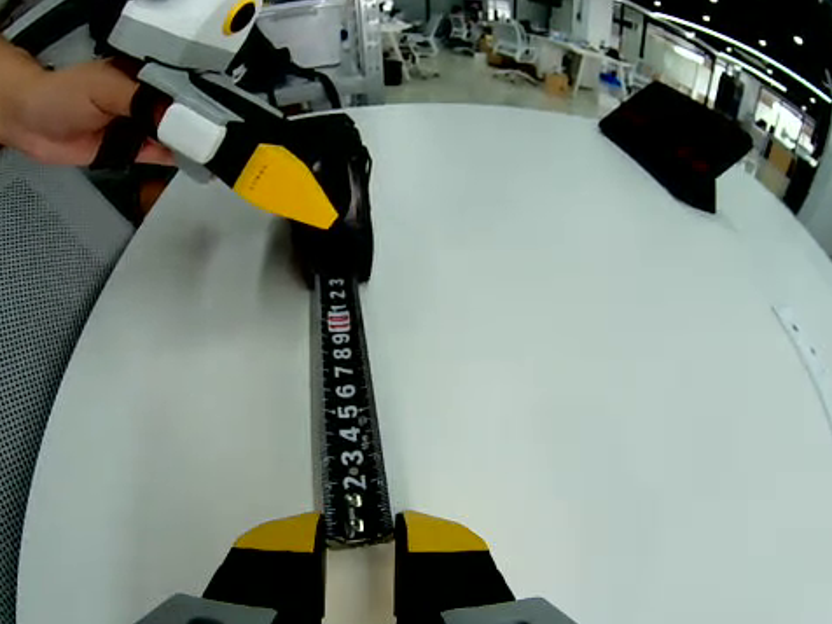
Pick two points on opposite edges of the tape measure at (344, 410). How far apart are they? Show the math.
True span ≈ 2.3 cm
Opposite edges: (316, 413), (375, 407)
Apparent span = sqrt((375 - 316)^2 + (413 - 407)^2) = 59 px
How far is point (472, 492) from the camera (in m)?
0.138
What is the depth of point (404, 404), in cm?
16.7
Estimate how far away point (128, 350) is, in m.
0.195
